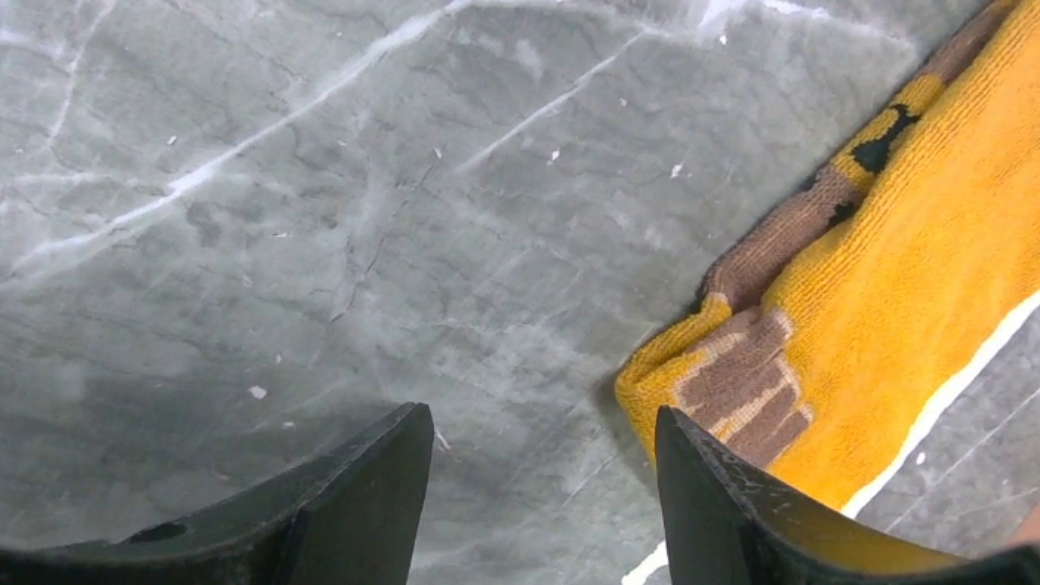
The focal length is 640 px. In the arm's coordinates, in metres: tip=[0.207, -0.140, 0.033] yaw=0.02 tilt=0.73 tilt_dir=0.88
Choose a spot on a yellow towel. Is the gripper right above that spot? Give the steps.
Yellow towel: at (811, 373)
Spot straight below the gripper: (491, 376)
Gap right in the image ≈ 0.097 m
Gap up in the image ≈ -0.009 m
Image right, in the arm's axes = (cos(yaw), sin(yaw)) = (cos(0.02), sin(0.02)) = (1.000, 0.020)
Image up, in the arm's axes = (-sin(yaw), cos(yaw)) = (-0.020, 1.000)
Move = gap right × image right + gap up × image up = 0.097 × (1.000, 0.020) + (-0.009) × (-0.020, 1.000) = (0.097, -0.007) m
Goal = tip + move = (0.207, -0.140) + (0.097, -0.007) = (0.304, -0.147) m
Distance to move = √(0.097² + (-0.007)²) = 0.097 m
Lined up (within 0.02 m)? 0.097 ≥ 0.02, so no
